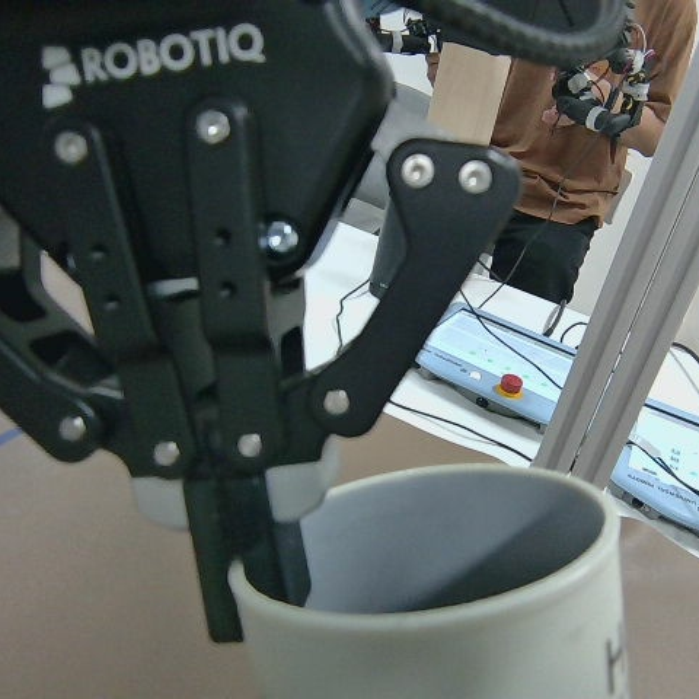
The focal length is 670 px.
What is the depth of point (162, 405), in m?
0.136
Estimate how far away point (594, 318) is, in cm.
50.8
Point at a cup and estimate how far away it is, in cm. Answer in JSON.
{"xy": [447, 612], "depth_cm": 10.5}
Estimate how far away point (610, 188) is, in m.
1.559
